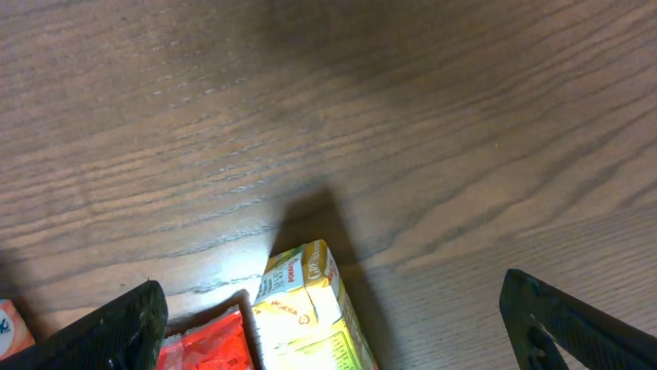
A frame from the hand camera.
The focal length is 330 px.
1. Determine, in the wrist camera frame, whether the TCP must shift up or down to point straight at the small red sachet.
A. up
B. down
B
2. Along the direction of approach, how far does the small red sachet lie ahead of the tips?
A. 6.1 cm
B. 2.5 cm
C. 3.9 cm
A
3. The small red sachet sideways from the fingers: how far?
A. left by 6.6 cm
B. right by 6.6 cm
A
